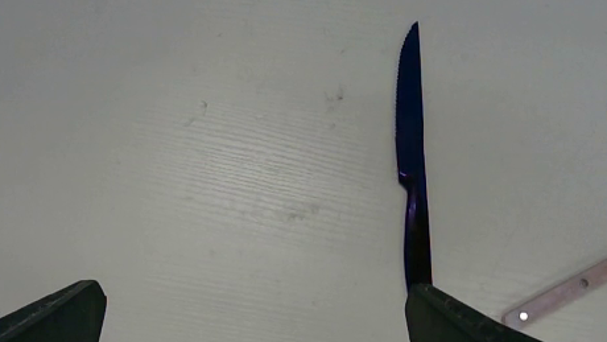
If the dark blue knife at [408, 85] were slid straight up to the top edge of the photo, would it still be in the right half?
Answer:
yes
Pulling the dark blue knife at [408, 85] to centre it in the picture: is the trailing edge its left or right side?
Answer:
right
